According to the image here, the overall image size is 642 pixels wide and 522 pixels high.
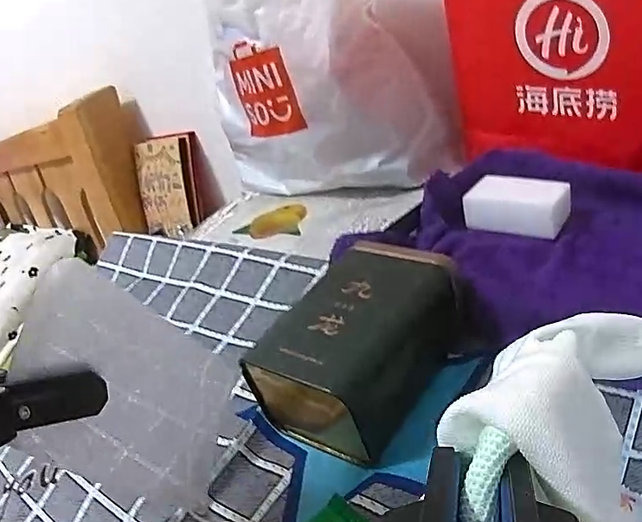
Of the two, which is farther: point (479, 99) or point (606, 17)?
point (479, 99)

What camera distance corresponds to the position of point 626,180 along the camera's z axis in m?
0.402

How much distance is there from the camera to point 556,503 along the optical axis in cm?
9.6

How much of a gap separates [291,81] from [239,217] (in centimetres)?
17.0

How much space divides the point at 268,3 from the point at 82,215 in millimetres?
887

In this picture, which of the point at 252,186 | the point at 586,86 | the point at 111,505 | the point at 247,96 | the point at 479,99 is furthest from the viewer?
the point at 252,186

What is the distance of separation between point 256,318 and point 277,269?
0.161 ft

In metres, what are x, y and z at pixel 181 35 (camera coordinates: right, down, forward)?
(-0.257, -0.377, 0.833)

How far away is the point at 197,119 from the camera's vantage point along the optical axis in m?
0.911

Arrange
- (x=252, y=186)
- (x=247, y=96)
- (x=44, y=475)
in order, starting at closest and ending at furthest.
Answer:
(x=44, y=475) < (x=247, y=96) < (x=252, y=186)

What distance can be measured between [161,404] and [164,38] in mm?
800

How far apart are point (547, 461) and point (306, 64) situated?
43.9 centimetres

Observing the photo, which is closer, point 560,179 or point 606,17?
point 606,17

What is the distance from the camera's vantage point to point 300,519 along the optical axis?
0.259 meters

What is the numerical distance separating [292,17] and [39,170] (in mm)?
1025

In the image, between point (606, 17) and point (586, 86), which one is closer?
point (606, 17)

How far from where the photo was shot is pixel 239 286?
451 millimetres

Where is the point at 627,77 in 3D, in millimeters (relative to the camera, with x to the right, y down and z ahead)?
(247, -166, 380)

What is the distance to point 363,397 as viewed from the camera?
255 millimetres

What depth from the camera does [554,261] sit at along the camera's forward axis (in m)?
0.370

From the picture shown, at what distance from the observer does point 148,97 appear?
0.959 metres

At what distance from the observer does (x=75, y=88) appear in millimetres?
1085

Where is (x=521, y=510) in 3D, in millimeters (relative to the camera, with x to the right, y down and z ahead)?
(35, 45, 84)
